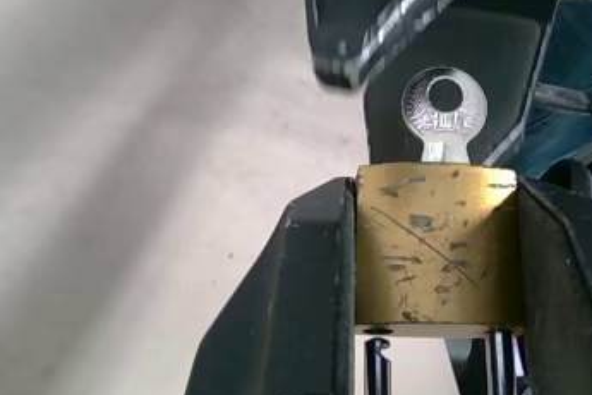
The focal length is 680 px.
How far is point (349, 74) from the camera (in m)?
0.073
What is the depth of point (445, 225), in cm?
9.3
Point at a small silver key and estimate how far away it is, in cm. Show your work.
Position in the image: (445, 131)
Endpoints: (404, 115), (486, 115)
Size in pixels = 486 - 404 = 82 px
True size ≈ 1.4 cm
Depth = focal length × true size / size in pixels = 680 × 1.4 / 82 = 11.6 cm
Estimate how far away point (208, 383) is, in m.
0.063
